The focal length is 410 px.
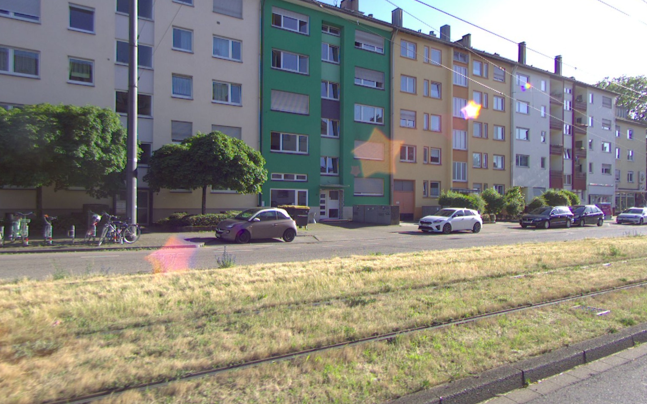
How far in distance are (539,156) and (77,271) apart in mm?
48703

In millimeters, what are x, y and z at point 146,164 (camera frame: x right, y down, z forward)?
(-9425, -1936, 21267)

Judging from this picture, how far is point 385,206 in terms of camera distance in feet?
92.4

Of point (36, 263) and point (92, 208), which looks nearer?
point (36, 263)

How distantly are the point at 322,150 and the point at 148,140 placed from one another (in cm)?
1271

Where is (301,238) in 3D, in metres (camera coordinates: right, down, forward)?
(-1.03, 1.63, 18.75)

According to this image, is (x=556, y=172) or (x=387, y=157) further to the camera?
(x=556, y=172)

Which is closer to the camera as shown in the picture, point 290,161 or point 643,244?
point 643,244

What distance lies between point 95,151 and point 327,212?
60.1ft

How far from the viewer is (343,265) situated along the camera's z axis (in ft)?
27.4

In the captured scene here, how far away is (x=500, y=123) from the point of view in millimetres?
43030

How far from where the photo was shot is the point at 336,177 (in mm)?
31990

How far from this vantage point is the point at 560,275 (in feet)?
25.5

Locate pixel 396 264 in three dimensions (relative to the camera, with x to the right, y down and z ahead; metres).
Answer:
(1.52, 1.25, 8.70)

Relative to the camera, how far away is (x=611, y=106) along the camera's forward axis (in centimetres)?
5595

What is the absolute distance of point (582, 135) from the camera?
2057 inches

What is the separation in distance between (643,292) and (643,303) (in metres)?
1.02

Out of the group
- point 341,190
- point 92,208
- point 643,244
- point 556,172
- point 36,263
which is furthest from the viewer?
point 556,172

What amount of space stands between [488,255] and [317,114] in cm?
2174

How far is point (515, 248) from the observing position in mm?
11650

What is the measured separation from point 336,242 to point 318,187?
1412cm

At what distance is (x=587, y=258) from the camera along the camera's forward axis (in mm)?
9851

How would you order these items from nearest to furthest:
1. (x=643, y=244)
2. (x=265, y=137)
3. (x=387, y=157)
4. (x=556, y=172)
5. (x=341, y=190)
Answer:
(x=643, y=244)
(x=265, y=137)
(x=341, y=190)
(x=387, y=157)
(x=556, y=172)
